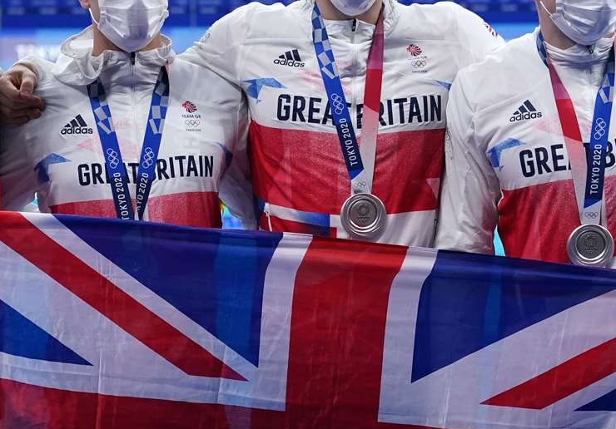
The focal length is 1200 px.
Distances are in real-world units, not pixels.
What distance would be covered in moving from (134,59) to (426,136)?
725 millimetres

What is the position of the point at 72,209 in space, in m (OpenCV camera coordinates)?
(-0.56, -0.01, 2.85)

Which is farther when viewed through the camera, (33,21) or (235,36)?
(33,21)

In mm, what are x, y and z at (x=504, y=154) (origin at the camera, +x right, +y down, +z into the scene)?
(427, -131, 2625)

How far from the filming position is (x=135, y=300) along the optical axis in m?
2.60

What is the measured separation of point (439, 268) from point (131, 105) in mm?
853

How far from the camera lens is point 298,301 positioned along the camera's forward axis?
2574 millimetres

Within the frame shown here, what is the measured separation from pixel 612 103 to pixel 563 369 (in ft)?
1.94

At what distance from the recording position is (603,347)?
2.53 meters

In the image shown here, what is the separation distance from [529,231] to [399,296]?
1.10 feet

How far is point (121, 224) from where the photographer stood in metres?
2.61

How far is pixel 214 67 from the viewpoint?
2963mm

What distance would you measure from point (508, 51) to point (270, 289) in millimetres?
772

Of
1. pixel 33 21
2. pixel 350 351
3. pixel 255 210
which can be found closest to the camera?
pixel 350 351

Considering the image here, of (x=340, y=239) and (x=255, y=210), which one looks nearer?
(x=340, y=239)

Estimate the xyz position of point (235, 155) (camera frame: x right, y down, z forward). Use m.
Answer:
(-0.18, -0.15, 3.01)

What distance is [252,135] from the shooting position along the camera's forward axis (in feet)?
9.62

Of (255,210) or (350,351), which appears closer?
(350,351)

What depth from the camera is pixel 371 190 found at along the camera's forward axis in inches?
110

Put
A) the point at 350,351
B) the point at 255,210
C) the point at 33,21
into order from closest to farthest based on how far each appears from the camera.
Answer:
the point at 350,351 → the point at 255,210 → the point at 33,21

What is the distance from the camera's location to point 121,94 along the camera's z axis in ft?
9.48

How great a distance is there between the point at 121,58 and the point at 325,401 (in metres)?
0.97

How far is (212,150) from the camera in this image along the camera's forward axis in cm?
288
